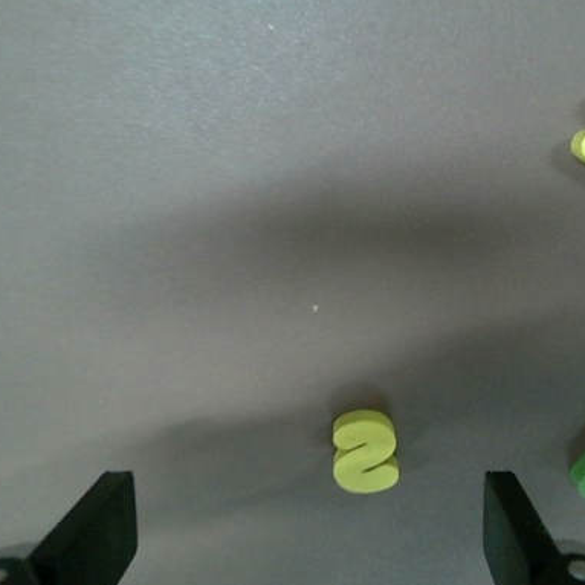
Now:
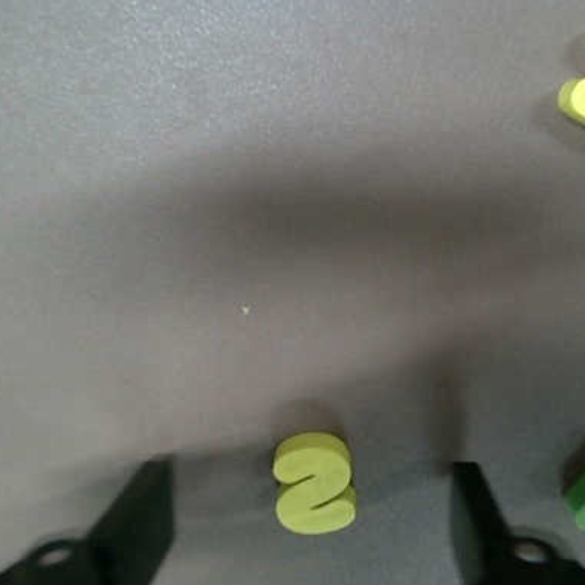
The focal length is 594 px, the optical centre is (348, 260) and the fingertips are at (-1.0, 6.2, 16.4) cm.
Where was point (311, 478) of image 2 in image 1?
[363, 446]
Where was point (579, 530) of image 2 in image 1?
[581, 497]
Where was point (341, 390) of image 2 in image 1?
[389, 375]
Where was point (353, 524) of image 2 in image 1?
[395, 486]
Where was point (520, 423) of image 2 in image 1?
[534, 407]
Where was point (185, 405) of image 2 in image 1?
[262, 384]
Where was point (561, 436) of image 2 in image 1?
[568, 419]
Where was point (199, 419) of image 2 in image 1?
[273, 396]
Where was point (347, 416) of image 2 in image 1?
[393, 396]
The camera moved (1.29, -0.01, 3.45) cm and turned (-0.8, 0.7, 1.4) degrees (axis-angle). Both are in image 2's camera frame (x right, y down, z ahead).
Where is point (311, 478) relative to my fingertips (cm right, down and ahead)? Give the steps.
In image 1: (363, 446)
Lens distortion: small
With the camera's turn undone = (363, 446) rotated by (0.8, -0.7, -1.4) degrees = (360, 437)
Shift in x = 360 - 311 = 49 px
Pixels from centre = 360 - 348 = 12 px
Depth = (focal length * move right - pixels from centre * move ahead) / shift = (594 * 1.29 - 12 * 3.45) / 49 = (766.26 - 41.4) / 49 = 724.86 / 49 = 14.8 cm
Right of the camera = (x - centre x) * depth / focal length = (311 - 348) * 14.8 / 594 = -0.9 cm
Down from the camera = (y - centre y) * depth / focal length = (478 - 260) * 14.8 / 594 = 5.4 cm
From the fingertips = (right, down, depth) - fingertips = (-0.9, 5.4, 14.8) - (-1.0, 6.2, 16.4) = (0.1, -0.8, -1.6) cm
Is that point where the fingertips would close? yes
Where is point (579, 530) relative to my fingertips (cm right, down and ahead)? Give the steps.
In image 1: (581, 497)
Lens distortion: small
With the camera's turn undone = (581, 497) rotated by (0.8, -0.7, -1.4) degrees = (577, 481)
Shift in y = 481 - 530 = -49 px
Pixels from centre = 481 - 260 = 221 px
Depth = (focal length * move down - pixels from centre * move ahead) / shift = (594 * (-0.01) - 221 * 3.45) / (-49) = (-5.94 - 762.45) / (-49) = -768.39 / (-49) = 15.7 cm
Right of the camera = (x - centre x) * depth / focal length = (579 - 348) * 15.7 / 594 = 6.1 cm
Down from the camera = (y - centre y) * depth / focal length = (530 - 260) * 15.7 / 594 = 7.1 cm
From the fingertips = (right, down, depth) - fingertips = (6.1, 7.1, 15.7) - (-1.0, 6.2, 16.4) = (7.1, 0.9, -0.7) cm
Is that point where the fingertips would close? no
